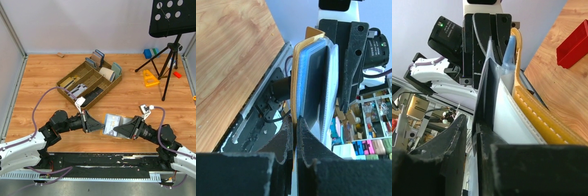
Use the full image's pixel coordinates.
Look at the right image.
my fingertips and the thin card @ (485, 98): how far apart? Reply in plain English. Answer: The separation between the fingertips and the thin card @ (485, 98) measures 2.1 cm.
How far do I shift left or right to line up with the yellow stitched cover @ (535, 109)? Reply in plain English. Answer: The left-right offset of the yellow stitched cover @ (535, 109) with respect to the end effector is 3.8 cm to the right.
Range to the yellow stitched cover @ (535, 109)? Reply in plain English. Answer: As far as I can tell, the yellow stitched cover @ (535, 109) is 9.7 cm from the camera.
